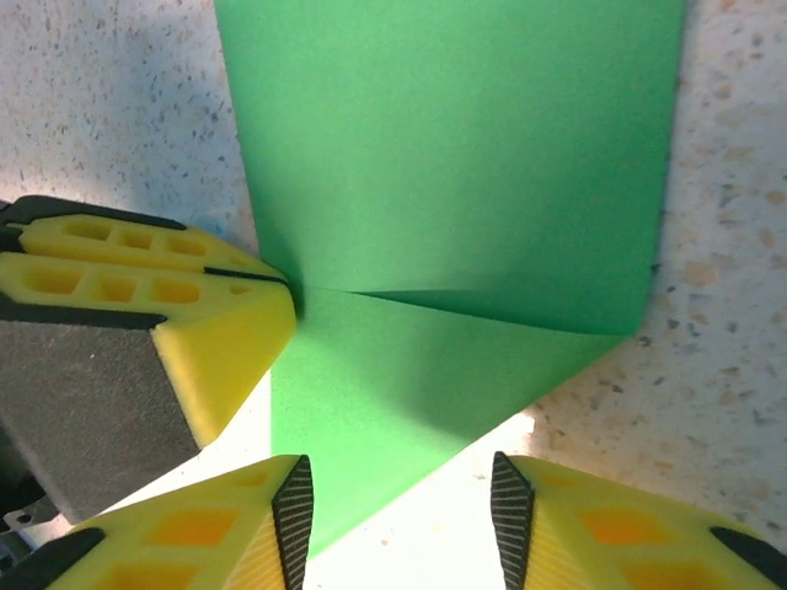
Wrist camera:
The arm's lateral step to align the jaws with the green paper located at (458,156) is 1.1 cm right.
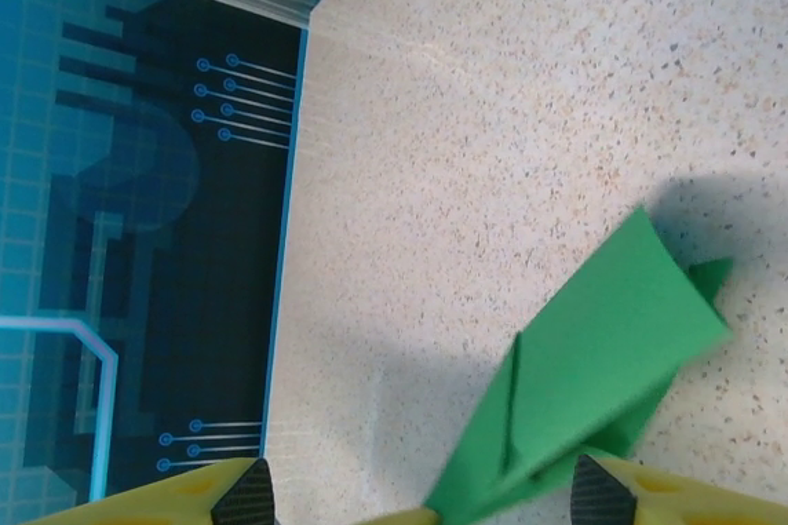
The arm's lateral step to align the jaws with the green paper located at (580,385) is 6.8 cm right.
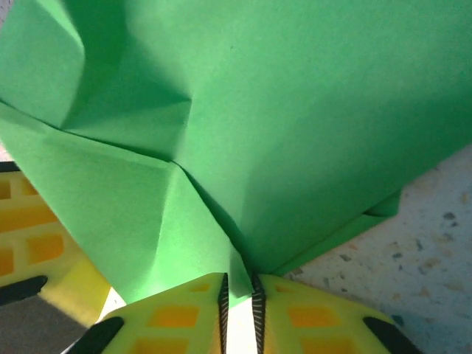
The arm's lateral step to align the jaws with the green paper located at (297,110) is 1.2 cm right.
